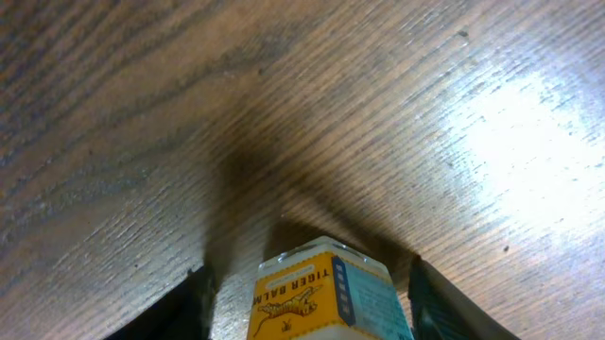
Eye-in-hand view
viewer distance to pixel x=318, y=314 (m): 0.06
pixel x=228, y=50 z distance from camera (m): 0.07
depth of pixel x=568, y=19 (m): 0.07
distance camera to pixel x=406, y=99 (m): 0.07
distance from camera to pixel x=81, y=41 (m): 0.07
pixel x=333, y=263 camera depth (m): 0.07
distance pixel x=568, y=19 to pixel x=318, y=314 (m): 0.08
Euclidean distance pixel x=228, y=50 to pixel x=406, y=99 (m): 0.04
